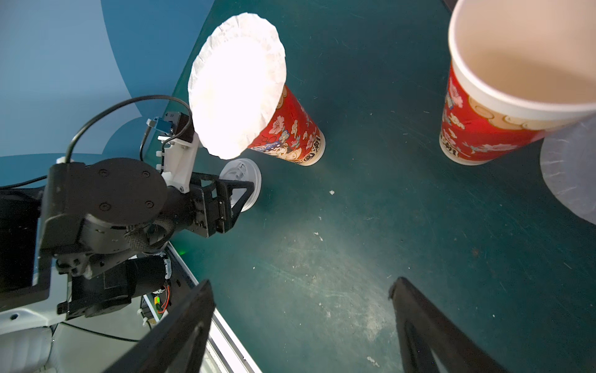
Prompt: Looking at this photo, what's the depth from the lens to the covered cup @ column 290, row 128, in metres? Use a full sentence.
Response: Along the camera's viewing axis, the covered cup @ column 290, row 128 is 0.216 m out.

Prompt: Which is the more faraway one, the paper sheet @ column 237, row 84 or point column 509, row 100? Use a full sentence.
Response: Of the paper sheet @ column 237, row 84 and point column 509, row 100, the one sitting further away is the paper sheet @ column 237, row 84.

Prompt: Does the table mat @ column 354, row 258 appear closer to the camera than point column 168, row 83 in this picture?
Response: yes

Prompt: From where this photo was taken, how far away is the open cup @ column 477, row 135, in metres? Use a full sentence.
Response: From the viewpoint of this photo, the open cup @ column 477, row 135 is 0.151 m away.

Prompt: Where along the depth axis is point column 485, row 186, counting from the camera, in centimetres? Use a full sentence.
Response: Along the camera's viewing axis, point column 485, row 186 is 22.7 cm out.

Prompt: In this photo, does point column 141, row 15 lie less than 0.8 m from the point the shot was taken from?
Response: yes

